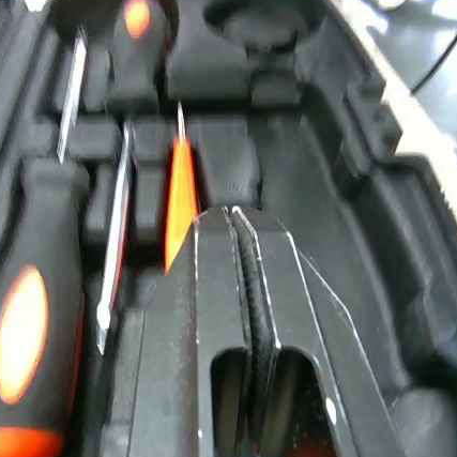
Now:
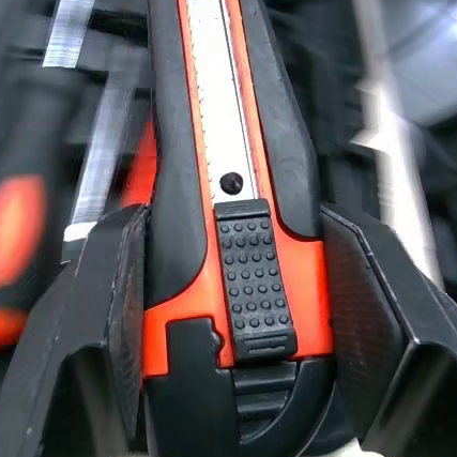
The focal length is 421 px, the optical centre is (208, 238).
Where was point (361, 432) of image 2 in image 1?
on the gripper
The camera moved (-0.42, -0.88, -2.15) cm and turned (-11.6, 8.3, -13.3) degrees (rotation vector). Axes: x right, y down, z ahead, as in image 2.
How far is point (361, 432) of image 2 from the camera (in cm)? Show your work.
Same point in image 1: it moves with the camera, so can't triangulate
Depth by eye ≈ 6.7 cm
